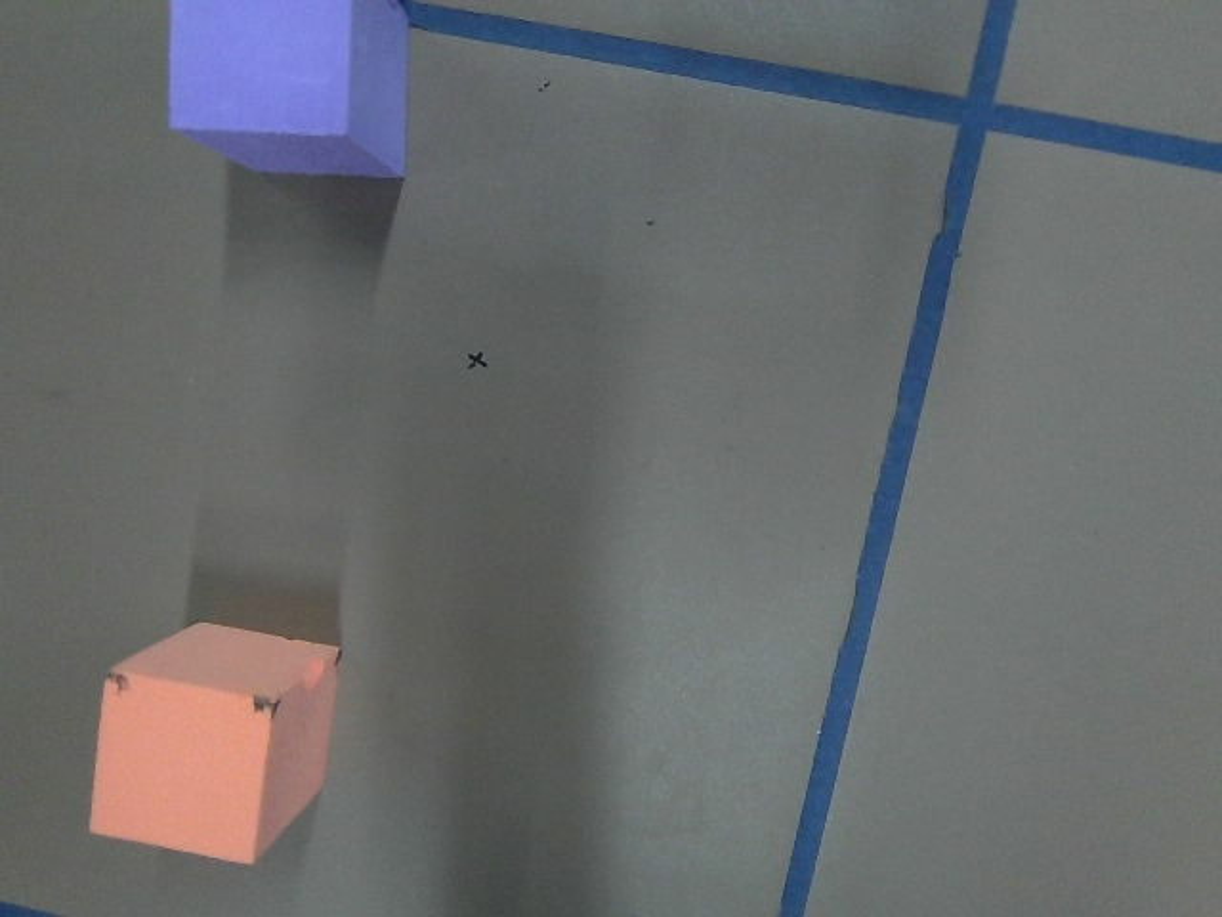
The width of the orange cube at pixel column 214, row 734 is 86 millimeters.
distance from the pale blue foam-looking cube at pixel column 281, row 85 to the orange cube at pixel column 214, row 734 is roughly 214 millimeters
